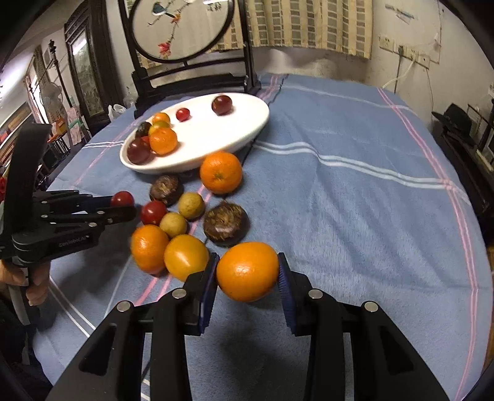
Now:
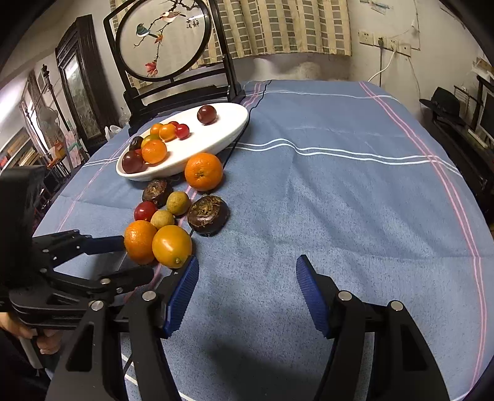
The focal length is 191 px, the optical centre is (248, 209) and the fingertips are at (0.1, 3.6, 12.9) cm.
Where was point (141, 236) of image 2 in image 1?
[151, 246]
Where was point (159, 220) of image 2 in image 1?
[170, 225]
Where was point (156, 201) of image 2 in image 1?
[166, 200]
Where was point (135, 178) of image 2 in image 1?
[142, 170]
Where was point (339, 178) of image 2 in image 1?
[361, 195]
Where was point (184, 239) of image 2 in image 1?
[202, 255]
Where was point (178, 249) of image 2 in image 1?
[195, 264]
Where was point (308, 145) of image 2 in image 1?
[330, 153]
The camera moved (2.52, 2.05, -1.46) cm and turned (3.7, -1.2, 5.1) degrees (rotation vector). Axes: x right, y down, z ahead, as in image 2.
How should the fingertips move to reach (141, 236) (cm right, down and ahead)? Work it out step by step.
Match in image 1: (151, 246)
Lens distortion: large, but it has little effect on this depth
With the camera's turn undone = (151, 246) rotated by (-3.7, 1.2, -5.1) degrees = (159, 267)
Shift in y = 267 - 236 = 31 px
Pixels from centre = 267 - 209 = 58 px
Depth = (focal length * move down - pixels from centre * move ahead) / shift = (191 * 2.05 - 58 * (-1.46)) / 31 = (391.55 - (-84.68)) / 31 = 476.23 / 31 = 15.4 cm
Right of the camera: about -9.8 cm
Down from the camera: about 2.4 cm
From the fingertips = (right, down, depth) - fingertips = (-9.8, 2.4, 15.4) - (0.1, 3.6, 12.9) = (-9.9, -1.2, 2.5) cm
Between the fingers? no
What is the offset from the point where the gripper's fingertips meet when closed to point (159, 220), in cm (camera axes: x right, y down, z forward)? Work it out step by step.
Match in image 1: (170, 225)
Lens distortion: small
With the camera's turn undone = (170, 225) rotated by (-3.7, 1.2, -5.1) degrees = (176, 244)
Shift in y = 244 - 220 = 24 px
Pixels from centre = 244 - 209 = 35 px
Depth = (focal length * move down - pixels from centre * move ahead) / shift = (191 * 2.05 - 35 * (-1.46)) / 24 = (391.55 - (-51.1)) / 24 = 442.65 / 24 = 18.4 cm
Right of the camera: about -9.2 cm
Down from the camera: about 1.1 cm
From the fingertips = (right, down, depth) - fingertips = (-9.2, 1.1, 18.4) - (0.1, 3.6, 12.9) = (-9.3, -2.5, 5.5) cm
Between the fingers? no
